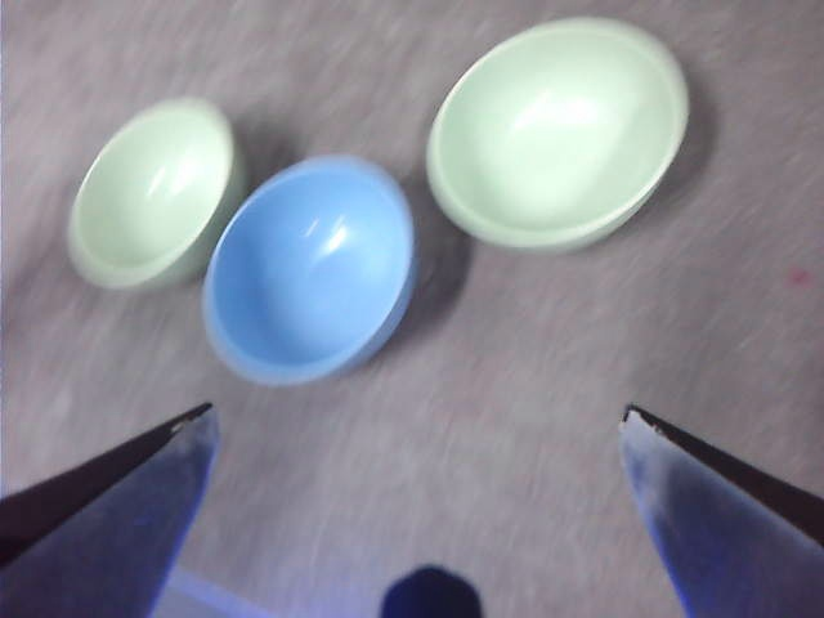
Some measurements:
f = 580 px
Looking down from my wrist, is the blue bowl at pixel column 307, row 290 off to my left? yep
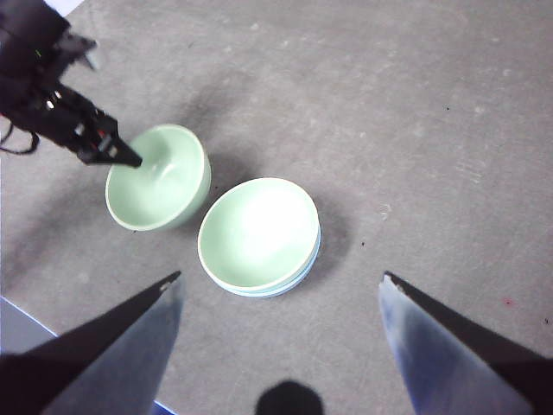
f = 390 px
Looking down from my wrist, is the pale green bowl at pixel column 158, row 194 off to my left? yep
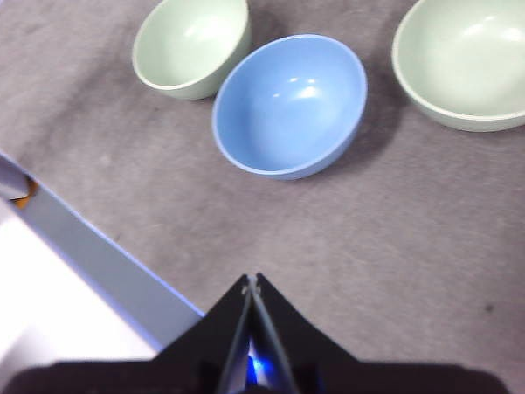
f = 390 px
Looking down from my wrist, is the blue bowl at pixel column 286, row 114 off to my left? nope
